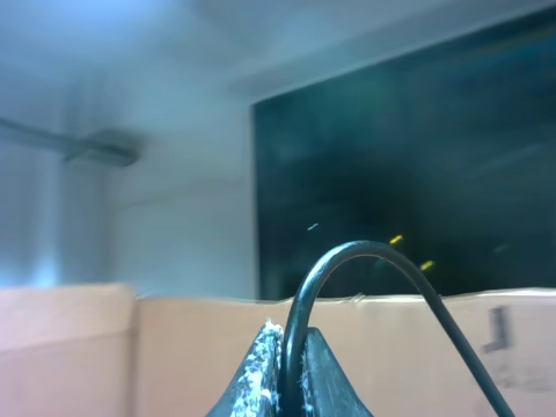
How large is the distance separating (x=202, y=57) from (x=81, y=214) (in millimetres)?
1707

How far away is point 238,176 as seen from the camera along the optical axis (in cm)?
235.5

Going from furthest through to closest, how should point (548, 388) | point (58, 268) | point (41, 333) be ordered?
point (58, 268) > point (41, 333) > point (548, 388)

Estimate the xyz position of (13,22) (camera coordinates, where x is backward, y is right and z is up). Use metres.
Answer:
(-2.477, -1.689, 1.191)

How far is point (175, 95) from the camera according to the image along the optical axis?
104.83 inches

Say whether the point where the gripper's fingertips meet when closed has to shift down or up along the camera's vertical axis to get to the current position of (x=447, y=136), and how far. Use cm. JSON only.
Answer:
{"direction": "up", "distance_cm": 36.8}

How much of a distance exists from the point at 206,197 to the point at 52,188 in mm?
1468

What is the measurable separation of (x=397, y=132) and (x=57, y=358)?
160.8 cm

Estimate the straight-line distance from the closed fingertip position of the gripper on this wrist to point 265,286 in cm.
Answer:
210.9

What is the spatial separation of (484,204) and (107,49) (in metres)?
2.63

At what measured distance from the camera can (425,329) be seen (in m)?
0.63

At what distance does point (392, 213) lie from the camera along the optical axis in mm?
1791

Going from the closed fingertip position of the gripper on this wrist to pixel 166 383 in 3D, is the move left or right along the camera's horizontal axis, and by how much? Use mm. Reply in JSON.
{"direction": "left", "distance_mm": 300}

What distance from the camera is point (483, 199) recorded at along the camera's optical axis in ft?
5.18

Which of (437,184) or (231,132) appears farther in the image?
(231,132)

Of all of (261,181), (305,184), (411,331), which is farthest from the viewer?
(261,181)

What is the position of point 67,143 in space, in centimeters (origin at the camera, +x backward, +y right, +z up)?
(-295.0, -160.2, 50.1)

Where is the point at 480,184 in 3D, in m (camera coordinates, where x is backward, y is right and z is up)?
(-1.589, 0.886, 0.104)

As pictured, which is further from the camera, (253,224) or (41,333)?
(253,224)

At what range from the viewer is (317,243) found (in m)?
1.99

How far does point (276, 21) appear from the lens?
2141mm

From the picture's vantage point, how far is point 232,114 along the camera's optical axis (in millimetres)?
2402

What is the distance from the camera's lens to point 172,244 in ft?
8.74

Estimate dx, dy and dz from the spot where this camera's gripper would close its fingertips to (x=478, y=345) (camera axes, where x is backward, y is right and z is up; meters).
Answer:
(-0.473, 0.309, -0.180)

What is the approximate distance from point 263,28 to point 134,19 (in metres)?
0.93

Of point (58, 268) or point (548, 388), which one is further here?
point (58, 268)

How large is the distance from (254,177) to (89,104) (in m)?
1.66
